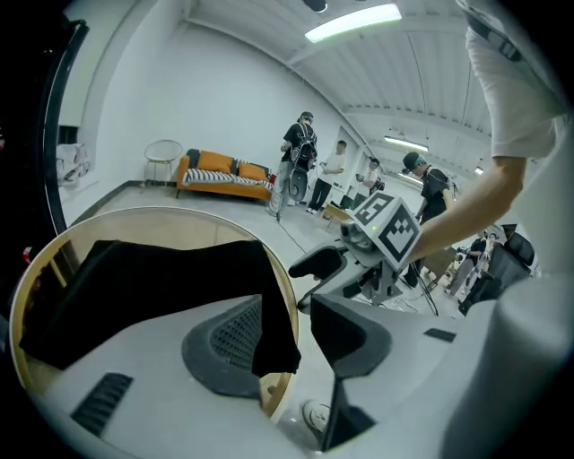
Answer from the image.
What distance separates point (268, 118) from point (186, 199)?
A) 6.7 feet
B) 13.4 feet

A

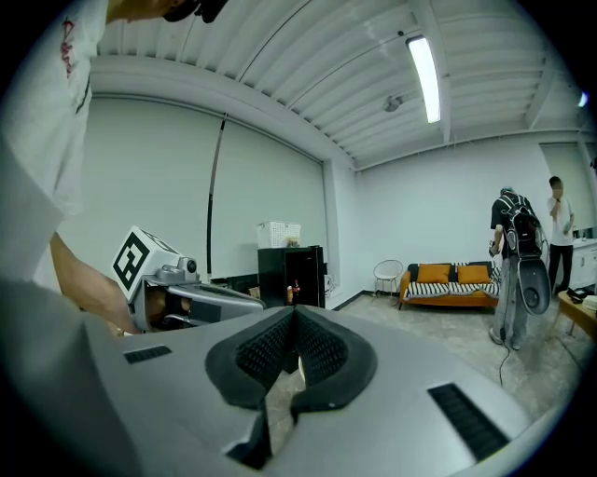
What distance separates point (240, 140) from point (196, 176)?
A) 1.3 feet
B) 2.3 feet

B

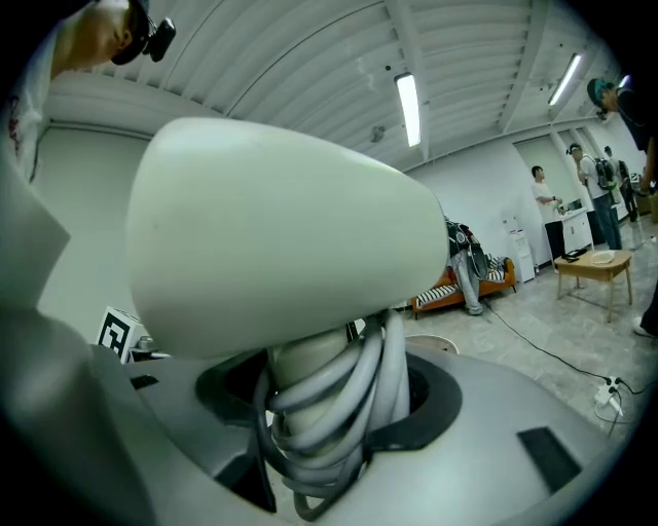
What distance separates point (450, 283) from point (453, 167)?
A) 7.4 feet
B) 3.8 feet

A

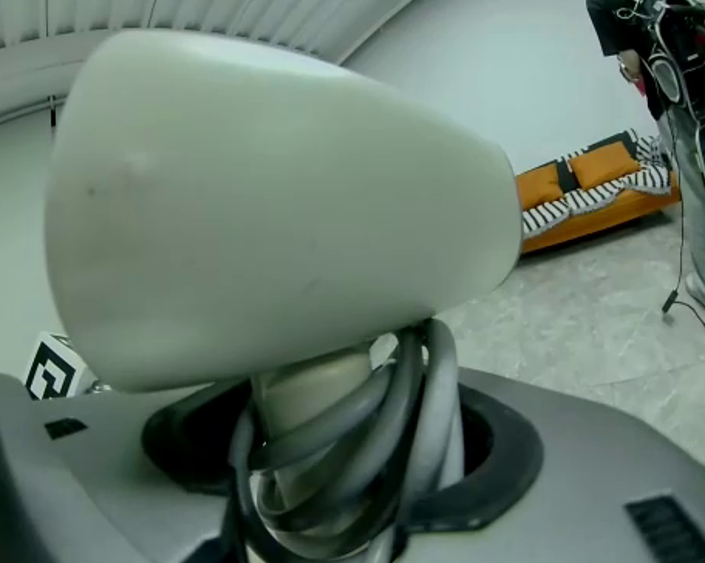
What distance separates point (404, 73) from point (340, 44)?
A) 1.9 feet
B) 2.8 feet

B

